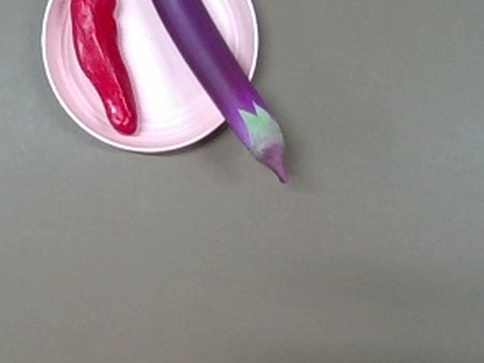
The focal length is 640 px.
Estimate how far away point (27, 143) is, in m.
0.621
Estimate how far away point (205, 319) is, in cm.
63.8
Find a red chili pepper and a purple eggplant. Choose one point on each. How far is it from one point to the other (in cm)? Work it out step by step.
Red chili pepper: at (94, 28), depth ≈ 56.6 cm
Purple eggplant: at (186, 17), depth ≈ 55.1 cm
Offset across the image ≈ 8.2 cm
Depth offset = 56.6 - 55.1 = 1.5 cm
Straight-line distance = sqrt(offset across the image^2 + depth offset^2) = sqrt(8.2^2 + 1.5^2) = 8.3 cm
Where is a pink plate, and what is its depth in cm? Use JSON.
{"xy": [178, 114], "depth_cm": 60.4}
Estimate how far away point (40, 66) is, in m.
0.611
